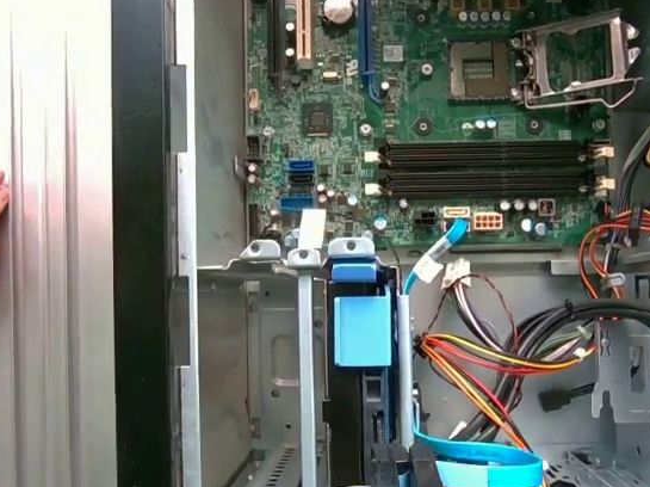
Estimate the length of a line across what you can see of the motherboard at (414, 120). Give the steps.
Physical size ≈ 24.3 cm
Edges: (246, 120), (607, 120)
Size in the image = 607 - 246 = 361 px
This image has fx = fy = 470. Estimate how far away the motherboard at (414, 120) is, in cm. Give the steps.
Depth = focal length × physical size / size in the image = 470 × 24.3 / 361 = 31.6 cm
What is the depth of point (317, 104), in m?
0.316
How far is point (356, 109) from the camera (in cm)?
31.7
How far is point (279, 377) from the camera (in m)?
0.330
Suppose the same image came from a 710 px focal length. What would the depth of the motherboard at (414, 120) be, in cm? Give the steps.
Depth = focal length × physical size / size in the image = 710 × 24.3 / 361 = 47.8 cm
